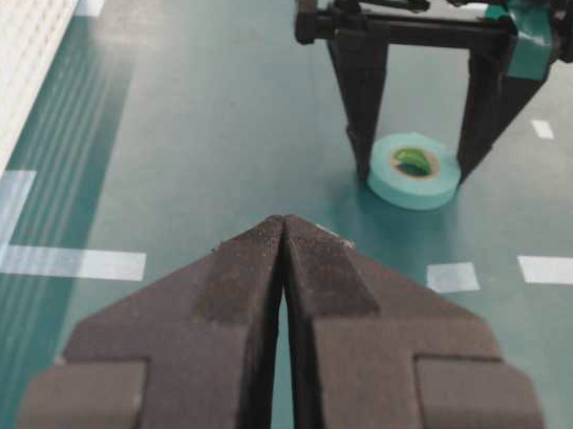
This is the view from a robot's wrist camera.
the tape at (411,187) measured width: 5.0 cm
the tape at (411,187) range from camera: 36.6 cm
